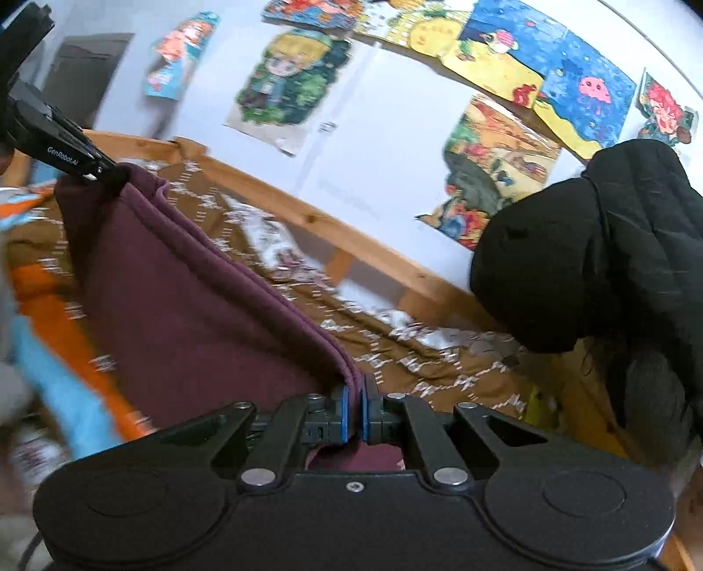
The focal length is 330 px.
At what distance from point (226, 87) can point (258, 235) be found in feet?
1.66

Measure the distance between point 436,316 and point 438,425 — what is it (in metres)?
0.68

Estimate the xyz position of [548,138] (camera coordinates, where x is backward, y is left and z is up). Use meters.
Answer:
(-0.637, -0.479, 0.407)

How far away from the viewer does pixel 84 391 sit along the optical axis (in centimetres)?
23.1

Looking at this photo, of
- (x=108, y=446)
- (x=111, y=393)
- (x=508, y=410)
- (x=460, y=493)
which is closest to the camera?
(x=460, y=493)

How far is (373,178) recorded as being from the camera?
762mm

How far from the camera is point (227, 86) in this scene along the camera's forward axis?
758 millimetres

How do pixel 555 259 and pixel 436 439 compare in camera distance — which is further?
pixel 555 259

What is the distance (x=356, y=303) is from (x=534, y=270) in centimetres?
39.6

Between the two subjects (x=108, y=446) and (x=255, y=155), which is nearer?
(x=108, y=446)

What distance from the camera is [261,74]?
28.84 inches

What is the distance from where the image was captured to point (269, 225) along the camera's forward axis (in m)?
0.74

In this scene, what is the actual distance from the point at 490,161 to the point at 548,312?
44.4 centimetres

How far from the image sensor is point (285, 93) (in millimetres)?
738

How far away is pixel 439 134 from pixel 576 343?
558 millimetres

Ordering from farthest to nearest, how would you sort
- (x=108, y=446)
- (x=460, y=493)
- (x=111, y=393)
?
(x=111, y=393), (x=108, y=446), (x=460, y=493)

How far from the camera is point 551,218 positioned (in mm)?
411

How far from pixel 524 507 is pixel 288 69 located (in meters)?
0.98

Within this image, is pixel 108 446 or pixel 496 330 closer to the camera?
pixel 108 446

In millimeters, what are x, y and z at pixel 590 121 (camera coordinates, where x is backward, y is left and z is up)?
(-588, -609, 471)

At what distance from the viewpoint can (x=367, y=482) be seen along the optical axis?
0.180ft

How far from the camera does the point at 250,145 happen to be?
0.79 meters

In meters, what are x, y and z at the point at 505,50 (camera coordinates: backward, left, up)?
(-0.587, -0.385, 0.645)
